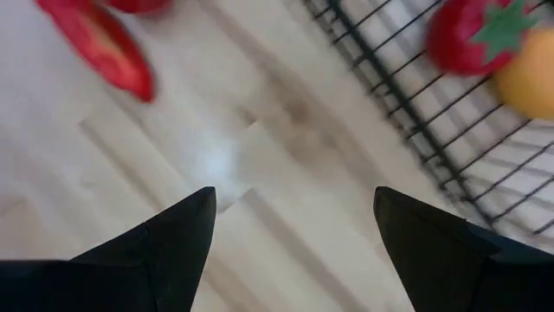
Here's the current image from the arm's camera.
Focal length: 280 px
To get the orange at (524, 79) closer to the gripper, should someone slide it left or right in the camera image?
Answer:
left
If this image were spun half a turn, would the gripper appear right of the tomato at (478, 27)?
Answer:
yes
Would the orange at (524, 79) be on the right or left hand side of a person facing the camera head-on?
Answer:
left
